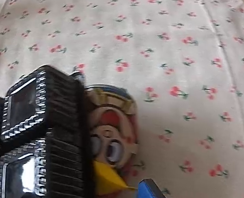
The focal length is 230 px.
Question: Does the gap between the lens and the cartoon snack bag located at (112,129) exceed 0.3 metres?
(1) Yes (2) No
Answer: (2) No

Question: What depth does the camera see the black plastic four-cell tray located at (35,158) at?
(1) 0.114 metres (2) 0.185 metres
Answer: (1) 0.114 metres

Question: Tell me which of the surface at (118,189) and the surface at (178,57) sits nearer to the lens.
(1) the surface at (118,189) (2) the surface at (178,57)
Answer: (1) the surface at (118,189)

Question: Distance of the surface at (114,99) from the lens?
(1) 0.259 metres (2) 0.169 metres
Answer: (2) 0.169 metres

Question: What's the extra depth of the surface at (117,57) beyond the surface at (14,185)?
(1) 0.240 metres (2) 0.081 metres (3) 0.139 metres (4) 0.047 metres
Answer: (3) 0.139 metres

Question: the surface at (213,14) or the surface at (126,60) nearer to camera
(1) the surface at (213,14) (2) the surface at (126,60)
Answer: (2) the surface at (126,60)

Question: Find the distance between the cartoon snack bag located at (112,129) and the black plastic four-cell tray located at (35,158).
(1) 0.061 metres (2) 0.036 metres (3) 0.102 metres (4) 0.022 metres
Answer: (1) 0.061 metres

